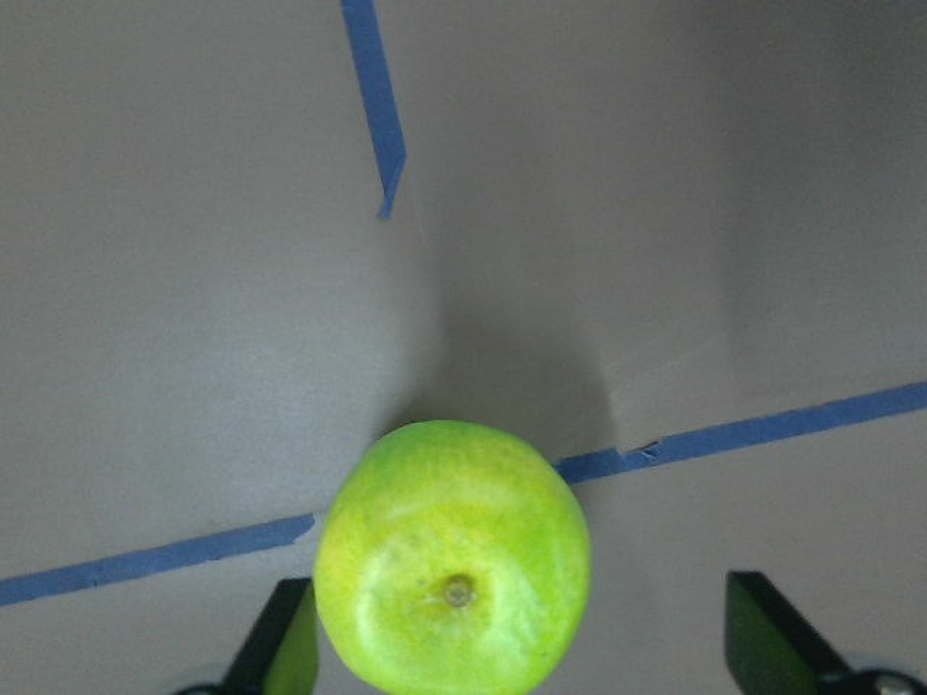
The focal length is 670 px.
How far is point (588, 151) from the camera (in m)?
0.215
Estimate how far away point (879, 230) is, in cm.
22.1
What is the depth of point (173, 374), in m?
0.226
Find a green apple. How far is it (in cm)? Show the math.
Position in the image: (452, 561)
Endpoints: (317, 558), (588, 558)
Apparent size = 588 − 317 = 271 px
Actual size ≈ 7.6 cm
Depth = focal length × actual size ÷ apparent size = 670 × 7.6 ÷ 271 = 18.8 cm
